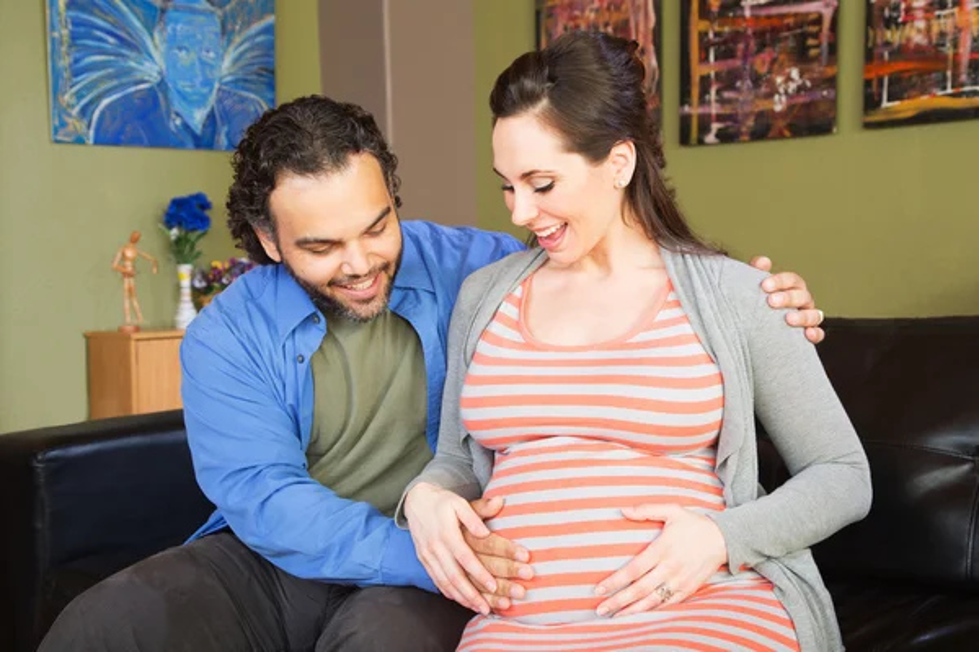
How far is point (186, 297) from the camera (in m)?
4.914
